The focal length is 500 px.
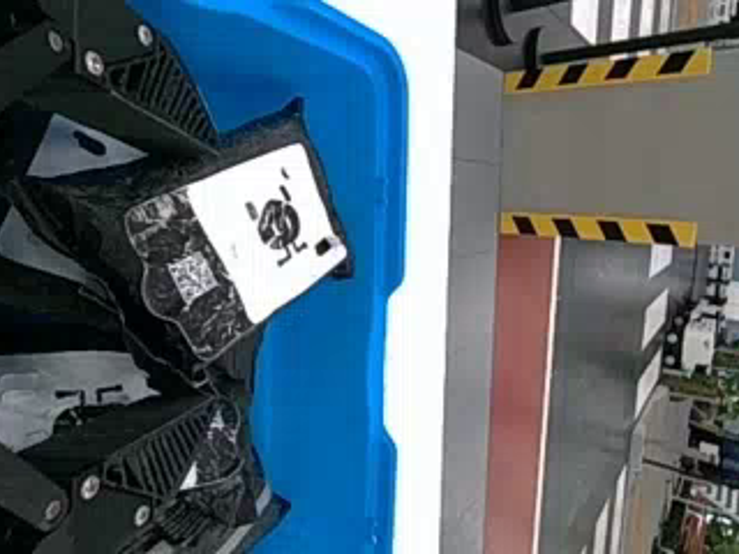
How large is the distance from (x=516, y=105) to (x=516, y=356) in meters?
1.311

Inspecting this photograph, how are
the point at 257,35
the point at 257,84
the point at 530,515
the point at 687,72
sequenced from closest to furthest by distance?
the point at 257,35 → the point at 257,84 → the point at 687,72 → the point at 530,515

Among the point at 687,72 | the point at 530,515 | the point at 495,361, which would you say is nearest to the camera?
the point at 687,72

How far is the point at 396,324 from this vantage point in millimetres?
389

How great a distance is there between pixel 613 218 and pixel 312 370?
2.000m

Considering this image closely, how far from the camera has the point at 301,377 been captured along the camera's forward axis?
27.9cm

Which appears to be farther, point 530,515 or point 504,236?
point 530,515

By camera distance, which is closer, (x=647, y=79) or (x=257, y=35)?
(x=257, y=35)

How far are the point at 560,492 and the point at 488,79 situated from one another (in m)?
3.107

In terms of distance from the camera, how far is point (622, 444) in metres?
5.601

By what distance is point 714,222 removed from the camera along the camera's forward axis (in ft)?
5.752

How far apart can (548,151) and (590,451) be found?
130.85 inches

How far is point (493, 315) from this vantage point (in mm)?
2362

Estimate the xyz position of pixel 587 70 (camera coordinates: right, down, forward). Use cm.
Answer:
(89.0, -84.4, 198.2)

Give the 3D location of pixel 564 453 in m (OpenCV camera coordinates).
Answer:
(1.471, 1.334, 3.688)

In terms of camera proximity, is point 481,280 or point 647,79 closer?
point 647,79

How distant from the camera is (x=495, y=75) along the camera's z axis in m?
2.131

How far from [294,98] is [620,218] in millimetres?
2006

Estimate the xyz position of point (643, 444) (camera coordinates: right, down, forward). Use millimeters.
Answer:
(3708, 2275, 6567)

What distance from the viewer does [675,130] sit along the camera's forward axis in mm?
1807

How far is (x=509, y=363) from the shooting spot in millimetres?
2617

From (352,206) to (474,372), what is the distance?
6.999 ft

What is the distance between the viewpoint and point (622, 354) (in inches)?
201.24
